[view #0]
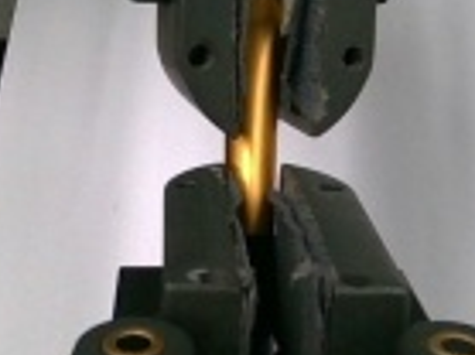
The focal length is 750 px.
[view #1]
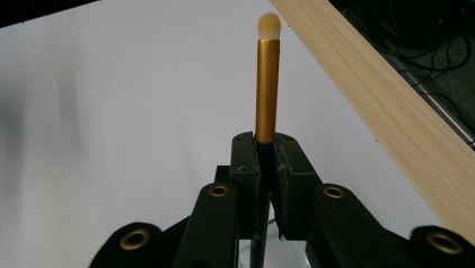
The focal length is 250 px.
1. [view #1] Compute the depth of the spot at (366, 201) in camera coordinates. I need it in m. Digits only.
0.236
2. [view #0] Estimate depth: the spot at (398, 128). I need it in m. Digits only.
0.241
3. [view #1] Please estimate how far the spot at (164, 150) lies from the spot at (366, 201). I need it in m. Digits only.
0.215
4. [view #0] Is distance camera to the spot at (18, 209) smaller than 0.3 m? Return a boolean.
True
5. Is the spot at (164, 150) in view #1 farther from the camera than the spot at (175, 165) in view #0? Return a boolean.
True
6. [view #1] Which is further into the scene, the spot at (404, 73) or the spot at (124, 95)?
spot at (404, 73)
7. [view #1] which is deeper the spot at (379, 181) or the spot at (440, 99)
spot at (440, 99)
